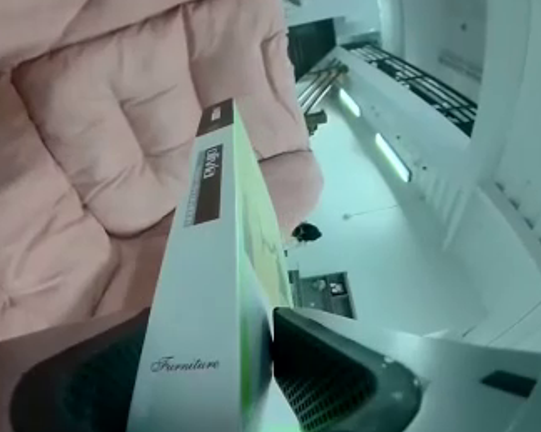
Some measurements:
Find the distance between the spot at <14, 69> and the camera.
19.4 centimeters
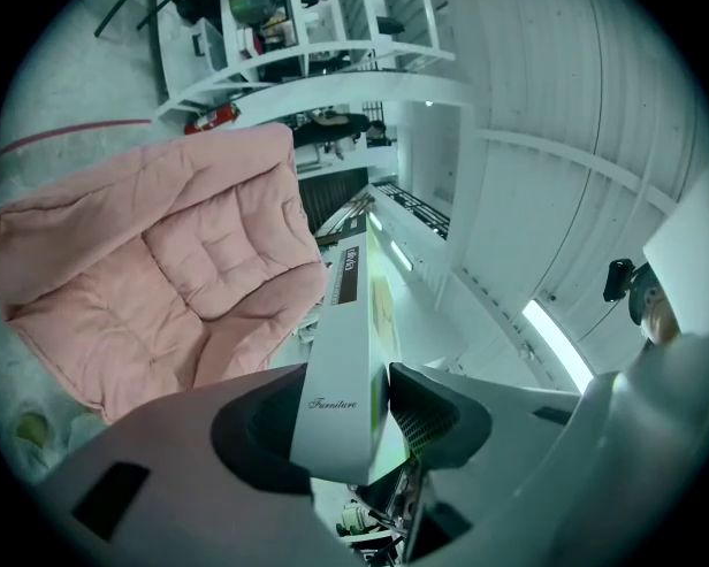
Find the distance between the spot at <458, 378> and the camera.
6.6 centimeters
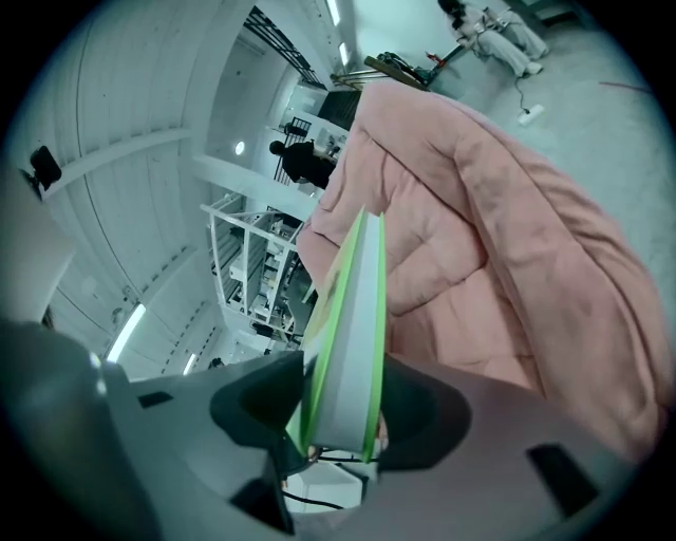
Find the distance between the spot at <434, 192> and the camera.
30.5 centimeters
